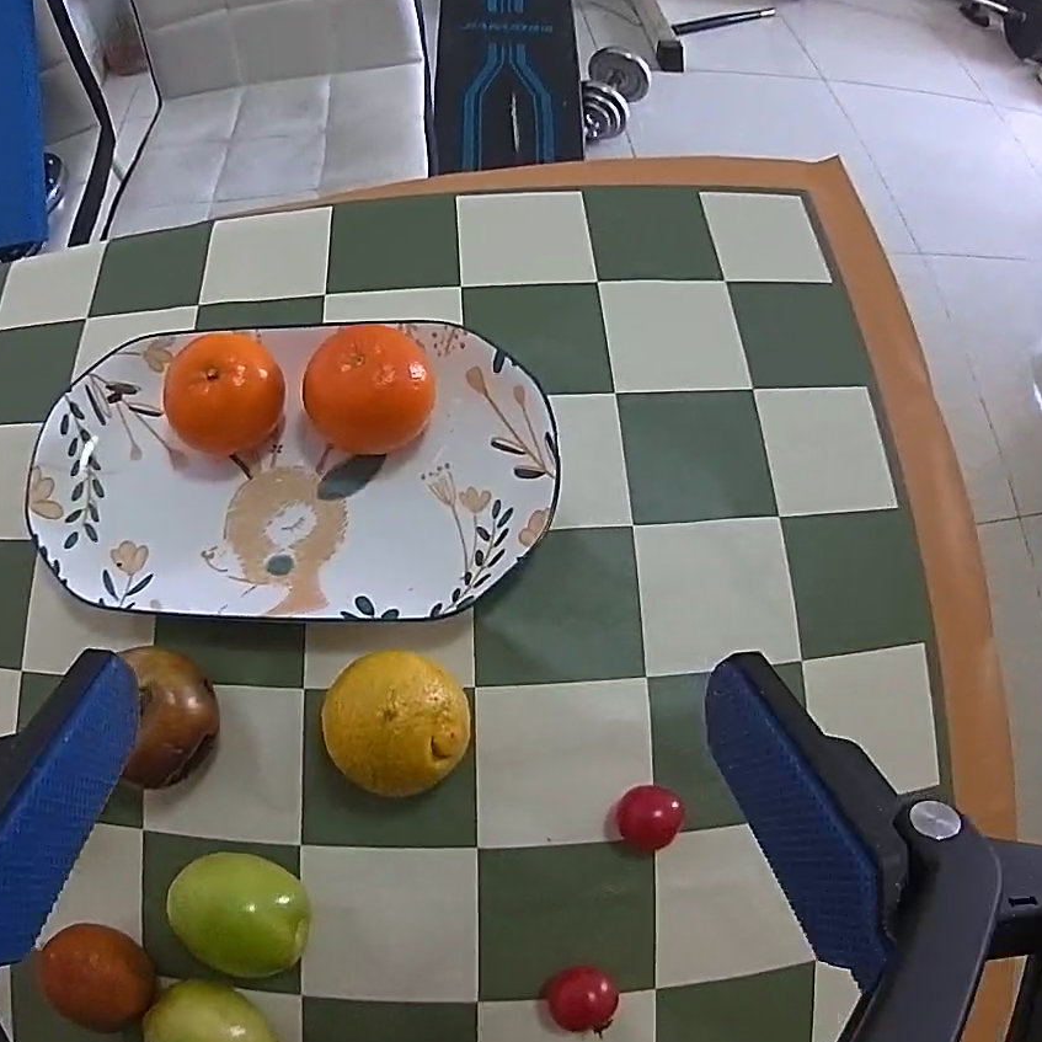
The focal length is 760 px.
> If a tape measure were stretched from the yellow citrus to the dark orange-red fruit at <96, 971>, which way would it unroll in the image, left or right?
A) left B) right
A
> Someone behind the camera has a finger on the dark orange-red fruit at <96, 971>. Should I tell them to slide it right or left to reach the yellow citrus?
A) left B) right
B
> If y increases upward from the bottom of the image, is the y of the dark orange-red fruit at <96, 971> minus the y of the yellow citrus positive or negative?
A) positive B) negative
B
